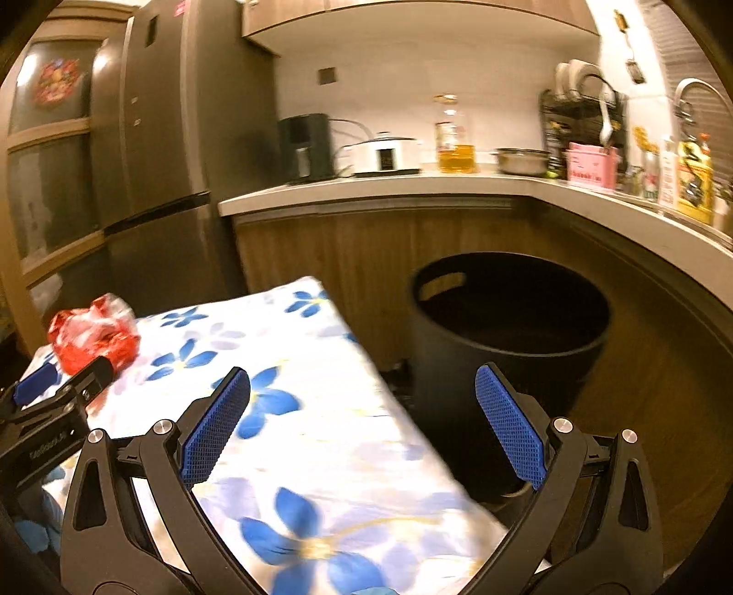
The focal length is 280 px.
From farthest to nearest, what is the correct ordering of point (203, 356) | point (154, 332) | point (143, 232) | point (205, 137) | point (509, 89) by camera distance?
point (509, 89), point (143, 232), point (205, 137), point (154, 332), point (203, 356)

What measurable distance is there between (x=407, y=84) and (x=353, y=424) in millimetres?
1360

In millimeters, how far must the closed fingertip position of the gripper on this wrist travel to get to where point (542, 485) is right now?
96

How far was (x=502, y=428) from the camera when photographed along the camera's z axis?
0.264 feet

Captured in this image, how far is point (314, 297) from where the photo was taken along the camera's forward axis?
0.465 metres

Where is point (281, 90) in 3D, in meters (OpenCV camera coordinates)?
(-0.417, -1.022, 1.106)

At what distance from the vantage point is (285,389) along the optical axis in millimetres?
263

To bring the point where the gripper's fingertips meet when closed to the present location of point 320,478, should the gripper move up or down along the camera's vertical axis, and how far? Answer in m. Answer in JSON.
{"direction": "down", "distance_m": 0.099}

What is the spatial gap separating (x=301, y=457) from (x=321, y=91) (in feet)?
4.705

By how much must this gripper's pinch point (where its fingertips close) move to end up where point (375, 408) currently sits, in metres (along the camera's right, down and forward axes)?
(0.010, 0.071, 0.111)

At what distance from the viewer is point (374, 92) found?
1.065m

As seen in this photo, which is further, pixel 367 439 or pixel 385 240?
pixel 385 240

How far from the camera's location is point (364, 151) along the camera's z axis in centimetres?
92.6

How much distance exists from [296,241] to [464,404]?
0.760 m

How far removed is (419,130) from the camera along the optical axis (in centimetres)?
111.2

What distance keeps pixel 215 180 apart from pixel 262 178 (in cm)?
32.8

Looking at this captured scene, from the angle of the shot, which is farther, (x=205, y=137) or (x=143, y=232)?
(x=143, y=232)

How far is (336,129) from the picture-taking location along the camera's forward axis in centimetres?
116.3

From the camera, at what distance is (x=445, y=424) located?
0.787 feet

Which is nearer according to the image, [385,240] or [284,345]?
[284,345]

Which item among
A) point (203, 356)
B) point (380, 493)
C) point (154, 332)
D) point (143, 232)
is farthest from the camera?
point (143, 232)

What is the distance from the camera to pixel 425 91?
3.368ft

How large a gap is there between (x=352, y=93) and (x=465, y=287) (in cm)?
119.2

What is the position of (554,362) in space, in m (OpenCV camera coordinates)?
(0.133, 0.049, 0.155)

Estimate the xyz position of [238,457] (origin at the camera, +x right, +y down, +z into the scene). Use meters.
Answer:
(-0.100, 0.134, 0.179)

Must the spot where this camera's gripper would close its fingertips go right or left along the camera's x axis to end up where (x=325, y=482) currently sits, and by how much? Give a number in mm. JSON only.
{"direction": "left", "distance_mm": 28}

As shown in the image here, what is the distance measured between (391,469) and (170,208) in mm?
952
